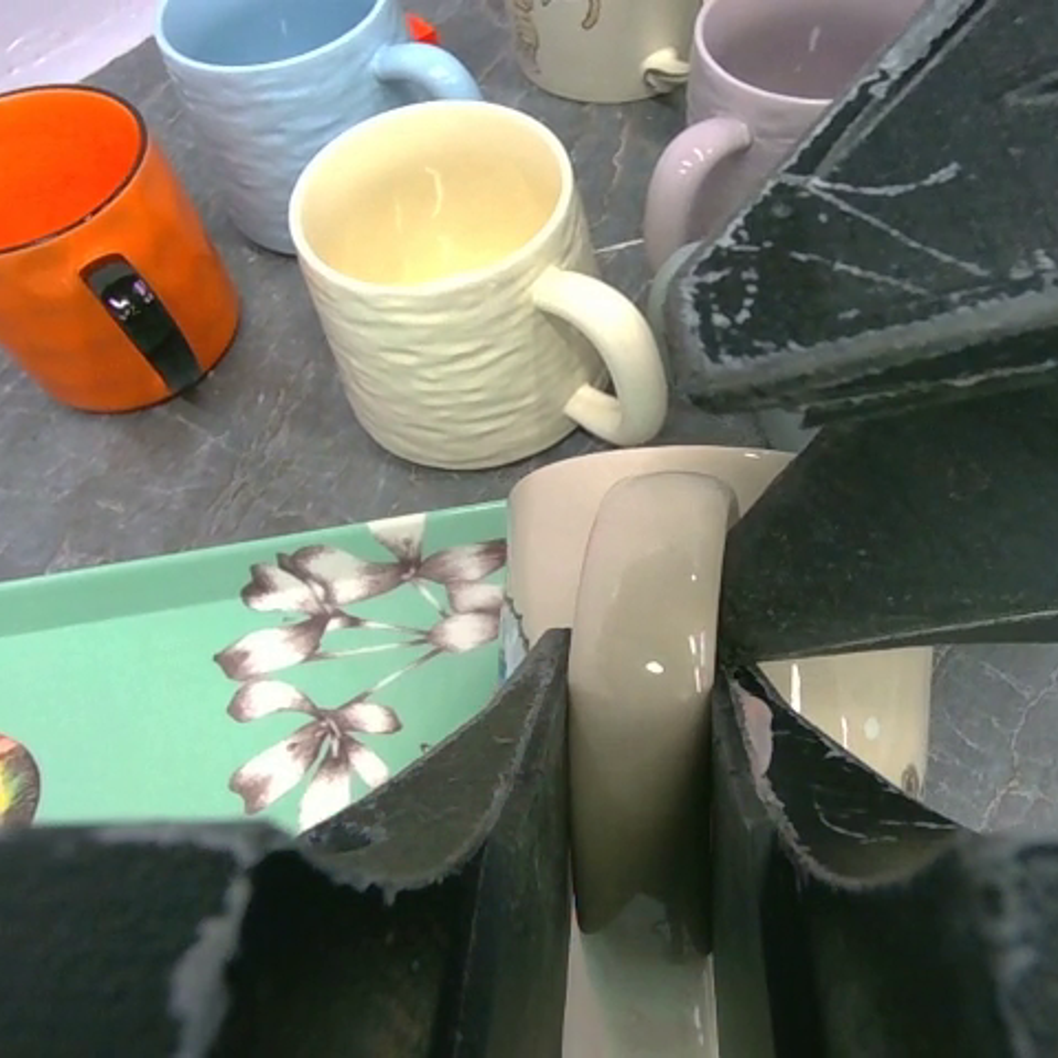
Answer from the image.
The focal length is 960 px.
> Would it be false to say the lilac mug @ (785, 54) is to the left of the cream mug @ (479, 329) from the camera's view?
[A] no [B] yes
B
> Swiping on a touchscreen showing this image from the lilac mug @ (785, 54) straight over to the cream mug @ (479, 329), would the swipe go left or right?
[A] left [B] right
A
